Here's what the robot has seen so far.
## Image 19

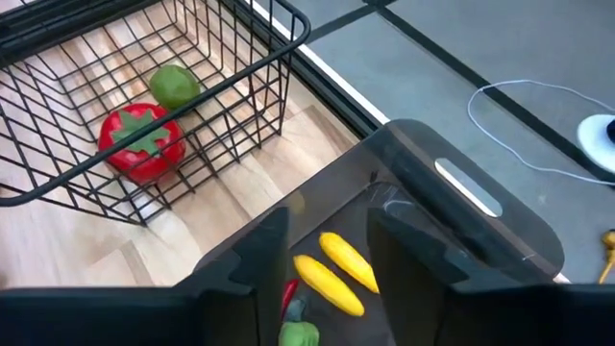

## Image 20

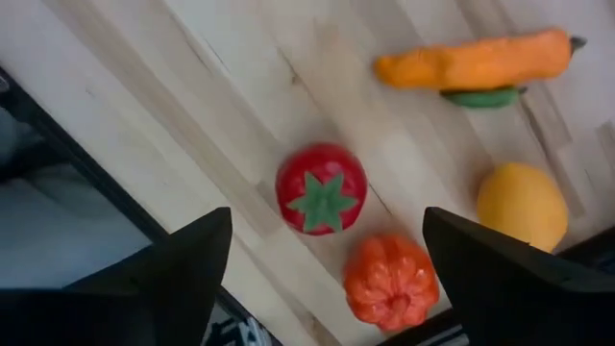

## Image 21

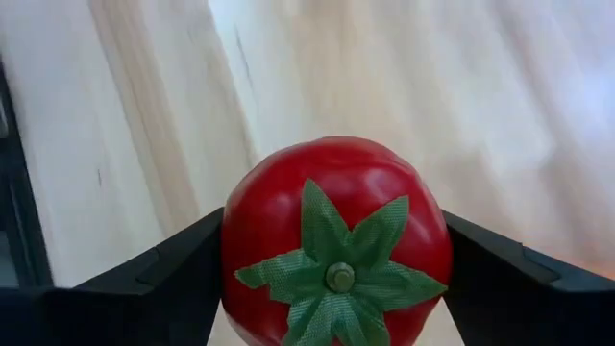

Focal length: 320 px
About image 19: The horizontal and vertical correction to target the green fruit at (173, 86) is 14.1 centimetres to the left and 2.6 centimetres up.
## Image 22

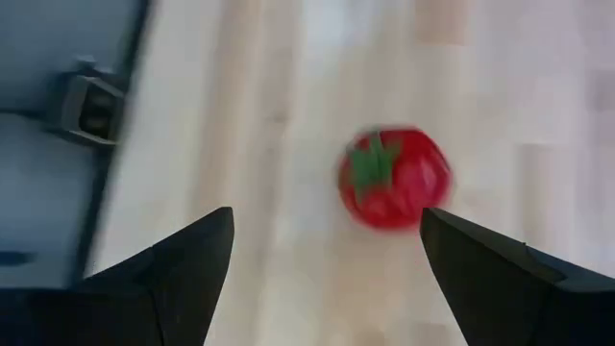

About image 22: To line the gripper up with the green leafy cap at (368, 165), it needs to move 2.8 centimetres to the right.
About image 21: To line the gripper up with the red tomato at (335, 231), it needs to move 0.4 centimetres to the left.
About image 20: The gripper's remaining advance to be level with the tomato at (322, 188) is 9.3 centimetres.
